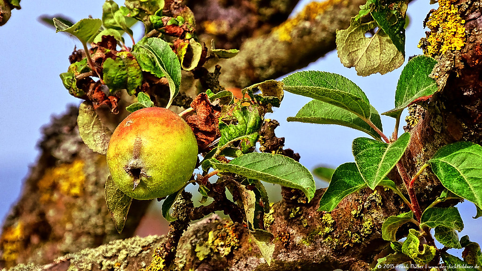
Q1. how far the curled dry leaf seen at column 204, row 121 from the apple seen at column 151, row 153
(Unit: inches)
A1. 2.1 in.

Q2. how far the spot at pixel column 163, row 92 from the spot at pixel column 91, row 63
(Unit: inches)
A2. 2.5 in.

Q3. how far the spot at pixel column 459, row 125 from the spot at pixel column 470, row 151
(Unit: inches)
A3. 0.9 in.

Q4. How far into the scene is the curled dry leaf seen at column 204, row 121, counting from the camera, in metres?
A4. 0.425 m.

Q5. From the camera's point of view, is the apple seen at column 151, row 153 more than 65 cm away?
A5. No.

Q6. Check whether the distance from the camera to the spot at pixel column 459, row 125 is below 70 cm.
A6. Yes.

